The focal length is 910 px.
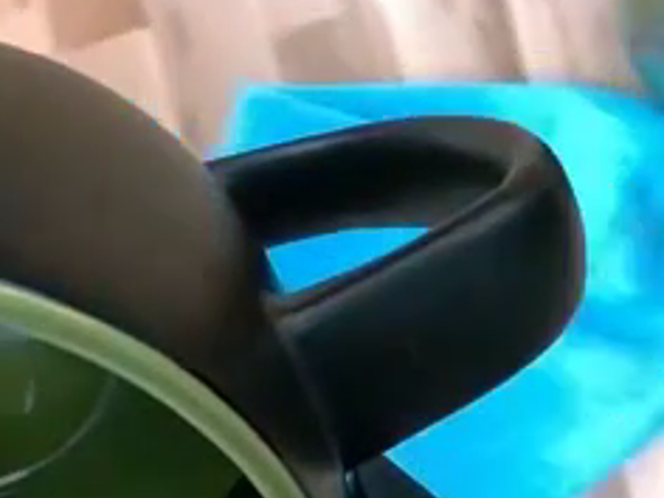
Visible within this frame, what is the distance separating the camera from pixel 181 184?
9.5 cm

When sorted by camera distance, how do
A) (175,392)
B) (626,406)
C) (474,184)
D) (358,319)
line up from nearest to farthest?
(175,392) < (358,319) < (474,184) < (626,406)

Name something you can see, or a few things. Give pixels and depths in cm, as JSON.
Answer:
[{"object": "handle", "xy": [431, 251], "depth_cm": 9.5}]

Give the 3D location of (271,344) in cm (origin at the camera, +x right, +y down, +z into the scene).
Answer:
(-0.6, 0.9, 8.6)

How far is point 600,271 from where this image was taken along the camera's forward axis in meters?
0.34

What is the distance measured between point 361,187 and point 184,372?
6.2 centimetres

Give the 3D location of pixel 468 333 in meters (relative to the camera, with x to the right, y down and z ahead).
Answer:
(0.014, 0.009, 0.097)

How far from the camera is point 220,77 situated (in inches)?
14.39

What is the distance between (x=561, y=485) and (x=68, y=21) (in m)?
0.27

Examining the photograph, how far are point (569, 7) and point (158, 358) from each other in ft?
1.06

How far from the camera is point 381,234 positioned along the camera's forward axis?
1.092ft

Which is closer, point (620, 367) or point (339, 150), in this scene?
point (339, 150)

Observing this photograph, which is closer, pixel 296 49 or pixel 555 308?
pixel 555 308

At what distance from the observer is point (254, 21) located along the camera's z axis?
36.4 cm

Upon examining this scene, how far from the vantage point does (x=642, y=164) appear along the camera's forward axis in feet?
1.12

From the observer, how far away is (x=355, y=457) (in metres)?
0.09

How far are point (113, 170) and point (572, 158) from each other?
27.9 centimetres

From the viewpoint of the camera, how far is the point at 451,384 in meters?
0.10
